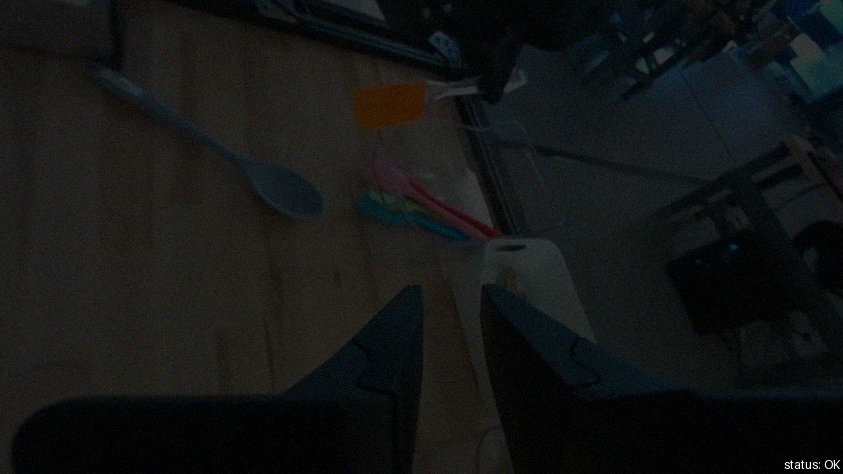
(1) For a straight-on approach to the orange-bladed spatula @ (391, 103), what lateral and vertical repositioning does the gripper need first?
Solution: 1.2 inches to the left / 1.4 inches up
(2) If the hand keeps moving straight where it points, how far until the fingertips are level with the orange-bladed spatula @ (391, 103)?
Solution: Approx. 9.0 inches
